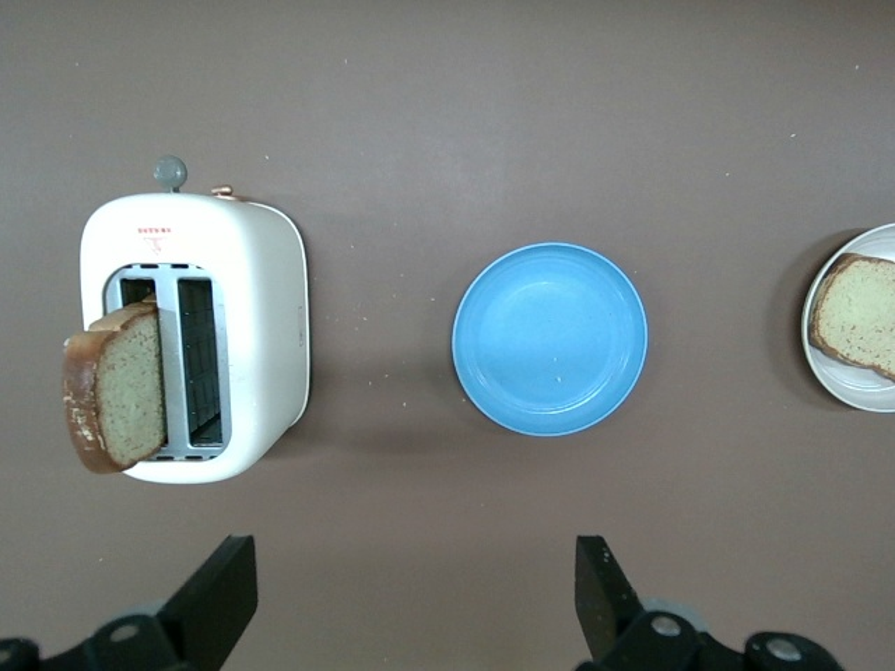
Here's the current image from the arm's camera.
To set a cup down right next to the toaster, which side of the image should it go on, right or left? left
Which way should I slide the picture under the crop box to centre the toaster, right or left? right
